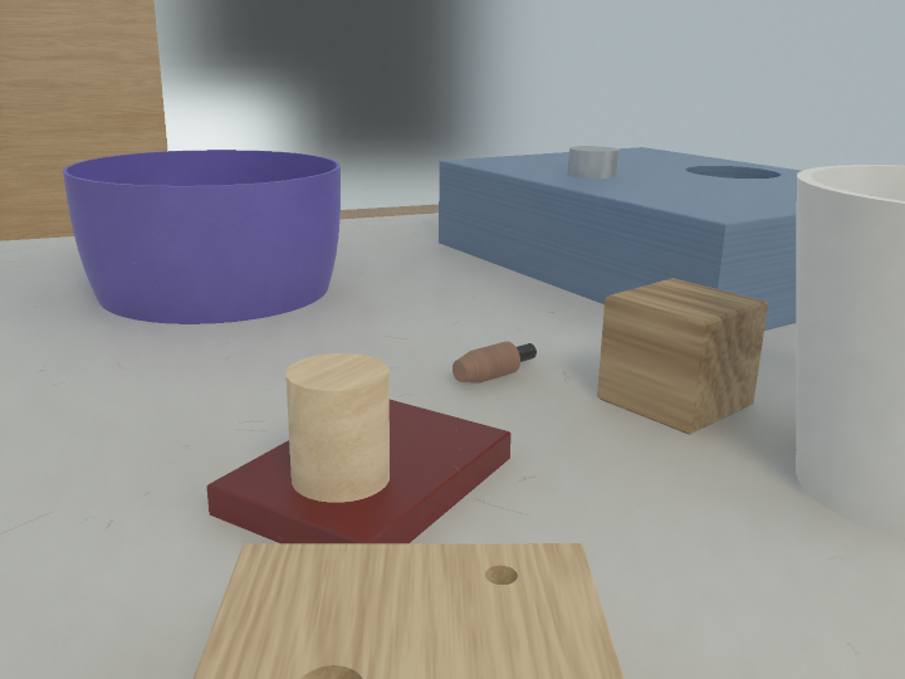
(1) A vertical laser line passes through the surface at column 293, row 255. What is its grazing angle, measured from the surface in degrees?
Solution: 7
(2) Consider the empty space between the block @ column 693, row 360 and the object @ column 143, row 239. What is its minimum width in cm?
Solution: 13.5
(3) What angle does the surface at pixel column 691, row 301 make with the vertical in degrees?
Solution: 90
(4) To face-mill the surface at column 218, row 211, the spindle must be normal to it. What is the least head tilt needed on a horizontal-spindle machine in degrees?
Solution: 1
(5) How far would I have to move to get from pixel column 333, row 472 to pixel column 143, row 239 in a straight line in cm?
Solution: 16.8
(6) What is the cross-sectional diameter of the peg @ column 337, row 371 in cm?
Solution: 2.3
